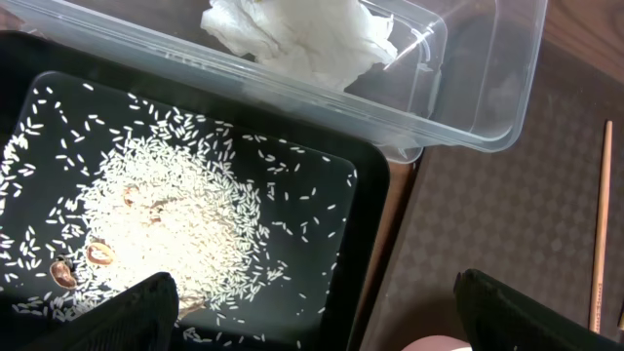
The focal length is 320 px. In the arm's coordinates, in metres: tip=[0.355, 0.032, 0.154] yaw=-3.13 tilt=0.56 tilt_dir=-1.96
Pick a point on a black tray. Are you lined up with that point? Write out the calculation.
Black tray: at (31, 57)
Spot straight below the gripper: (264, 229)
Gap right in the picture ~ -0.155 m
Gap up in the picture ~ 0.115 m
Picture right, in the arm's axes = (cos(yaw), sin(yaw)) = (cos(-3.13), sin(-3.13)) = (-1.000, -0.012)
Picture up, in the arm's axes = (-sin(yaw), cos(yaw)) = (0.012, -1.000)
Move = gap right * picture right + gap up * picture up = -0.155 * (-1.000, -0.012) + 0.115 * (0.012, -1.000) = (0.156, -0.113) m
Target = tip + move = (0.355, 0.032) + (0.156, -0.113) = (0.511, -0.081) m
Distance to move = sqrt(0.156**2 + (-0.113)**2) = 0.193 m
Lined up (within 0.02 m)? 0.193 >= 0.02, so no
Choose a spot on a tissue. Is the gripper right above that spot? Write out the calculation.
Tissue: at (317, 39)
Spot straight below the gripper: (264, 229)
Gap right in the picture ~ 0.034 m
Gap up in the picture ~ 0.143 m
Picture right, in the arm's axes = (cos(yaw), sin(yaw)) = (cos(-3.13), sin(-3.13)) = (-1.000, -0.012)
Picture up, in the arm's axes = (-sin(yaw), cos(yaw)) = (0.012, -1.000)
Move = gap right * picture right + gap up * picture up = 0.034 * (-1.000, -0.012) + 0.143 * (0.012, -1.000) = (-0.032, -0.143) m
Target = tip + move = (0.355, 0.032) + (-0.032, -0.143) = (0.323, -0.111) m
Distance to move = sqrt((-0.032)**2 + (-0.143)**2) = 0.147 m
Lined up (within 0.02 m)? 0.147 >= 0.02, so no
